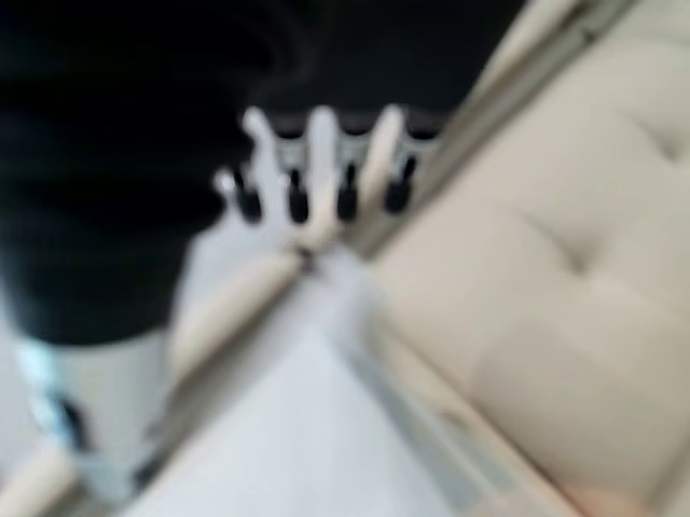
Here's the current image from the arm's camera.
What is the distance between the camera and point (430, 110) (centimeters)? about 8.7 centimeters
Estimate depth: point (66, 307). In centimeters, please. about 9.3 centimeters
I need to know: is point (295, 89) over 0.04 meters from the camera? yes
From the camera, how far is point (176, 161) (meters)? about 0.076 meters
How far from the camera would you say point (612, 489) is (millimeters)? about 237 millimeters
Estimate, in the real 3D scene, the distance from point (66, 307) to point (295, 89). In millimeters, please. about 83 millimeters
